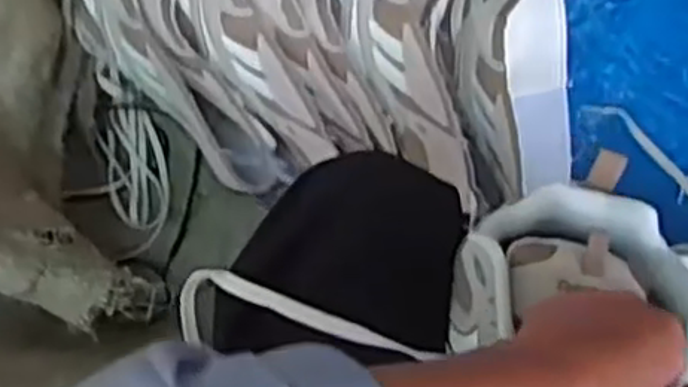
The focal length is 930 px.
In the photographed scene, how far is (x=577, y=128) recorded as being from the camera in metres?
0.870

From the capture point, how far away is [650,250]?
0.494 metres

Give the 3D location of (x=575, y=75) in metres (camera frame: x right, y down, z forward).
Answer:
(0.218, -0.110, 0.885)

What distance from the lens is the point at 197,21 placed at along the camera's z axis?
775 mm

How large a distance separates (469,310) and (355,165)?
0.100 meters

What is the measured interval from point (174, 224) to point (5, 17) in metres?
0.224

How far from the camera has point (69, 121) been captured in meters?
0.870

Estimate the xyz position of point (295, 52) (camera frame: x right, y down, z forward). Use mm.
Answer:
(-38, -111, 764)

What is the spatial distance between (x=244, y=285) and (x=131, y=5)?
36.4 centimetres

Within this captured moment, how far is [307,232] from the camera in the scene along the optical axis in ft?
1.625

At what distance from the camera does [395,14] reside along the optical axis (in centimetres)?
73.5

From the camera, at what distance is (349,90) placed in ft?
2.543

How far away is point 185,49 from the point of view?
77.7cm

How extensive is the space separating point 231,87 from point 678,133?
0.406 m

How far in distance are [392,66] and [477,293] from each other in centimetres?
32.9

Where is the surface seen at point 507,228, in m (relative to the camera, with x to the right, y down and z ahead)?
(0.088, 0.019, 0.500)

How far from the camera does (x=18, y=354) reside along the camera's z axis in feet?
2.441

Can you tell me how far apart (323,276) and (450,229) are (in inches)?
3.31
